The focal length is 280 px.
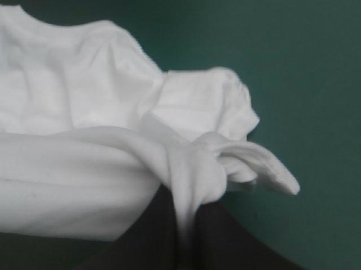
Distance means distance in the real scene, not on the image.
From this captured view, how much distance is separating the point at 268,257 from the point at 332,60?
0.27 m

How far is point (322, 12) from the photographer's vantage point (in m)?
0.30

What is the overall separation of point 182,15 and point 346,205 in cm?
25.3

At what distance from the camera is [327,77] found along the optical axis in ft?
0.92

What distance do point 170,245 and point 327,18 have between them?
305mm

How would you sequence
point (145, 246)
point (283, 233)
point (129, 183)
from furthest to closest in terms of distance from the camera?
1. point (283, 233)
2. point (129, 183)
3. point (145, 246)

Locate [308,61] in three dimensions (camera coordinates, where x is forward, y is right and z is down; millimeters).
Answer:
(286, 131, -62)

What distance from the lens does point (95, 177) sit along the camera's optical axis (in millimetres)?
154

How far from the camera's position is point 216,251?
0.07 metres

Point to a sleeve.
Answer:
[215,101]

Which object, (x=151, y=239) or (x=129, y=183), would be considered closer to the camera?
(x=151, y=239)

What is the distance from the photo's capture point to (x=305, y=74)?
284mm

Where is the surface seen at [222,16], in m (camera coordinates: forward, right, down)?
(0.310, 0.048, -0.116)

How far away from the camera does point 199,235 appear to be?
7.9 cm

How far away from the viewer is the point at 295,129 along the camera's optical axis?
0.893 ft

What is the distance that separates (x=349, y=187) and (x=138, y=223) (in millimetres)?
244

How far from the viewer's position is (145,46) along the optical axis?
31.3 centimetres

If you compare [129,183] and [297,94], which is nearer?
[129,183]
